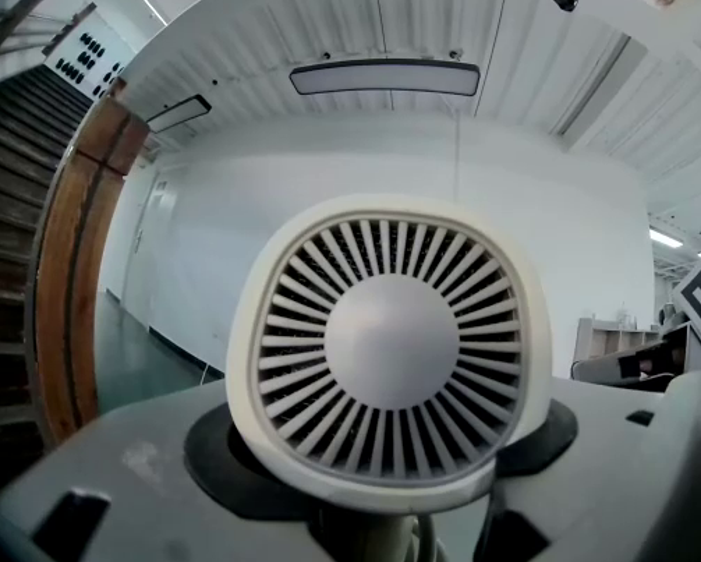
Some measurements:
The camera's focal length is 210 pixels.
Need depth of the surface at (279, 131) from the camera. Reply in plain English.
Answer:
The surface at (279, 131) lies at roughly 1.76 meters from the camera.
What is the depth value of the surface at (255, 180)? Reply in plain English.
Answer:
Relative to the camera, the surface at (255, 180) sits at a depth of 1.75 meters.
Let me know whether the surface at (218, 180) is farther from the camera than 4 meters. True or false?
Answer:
false
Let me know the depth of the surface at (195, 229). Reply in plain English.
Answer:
The distance from the camera to the surface at (195, 229) is 1.92 meters.
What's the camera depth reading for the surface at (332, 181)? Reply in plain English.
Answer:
Looking through the camera, the surface at (332, 181) is about 1.52 meters away.
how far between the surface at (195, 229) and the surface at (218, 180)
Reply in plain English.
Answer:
The distance of the surface at (195, 229) from the surface at (218, 180) is about 0.55 meters.
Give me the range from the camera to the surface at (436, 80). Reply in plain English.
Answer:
In this image, the depth of the surface at (436, 80) is roughly 0.80 meters.
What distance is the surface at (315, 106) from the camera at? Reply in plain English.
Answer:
The image puts the surface at (315, 106) at a depth of 1.60 meters.
